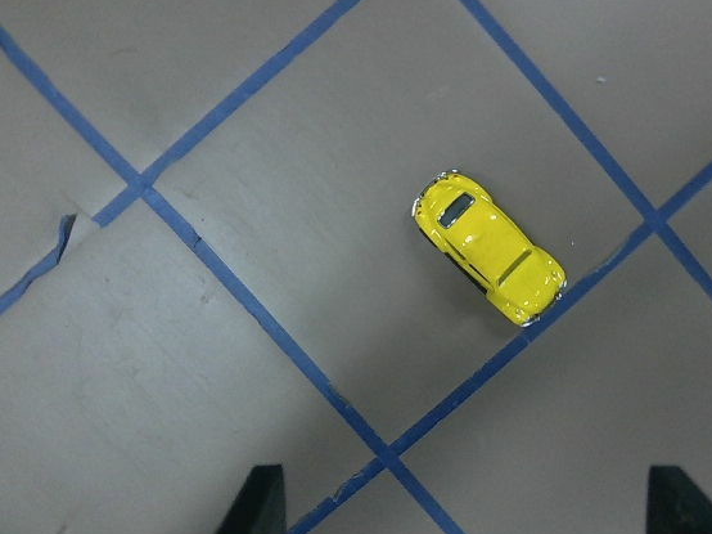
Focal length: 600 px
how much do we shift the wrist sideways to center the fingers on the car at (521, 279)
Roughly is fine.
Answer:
I'd say 51 mm to the right.
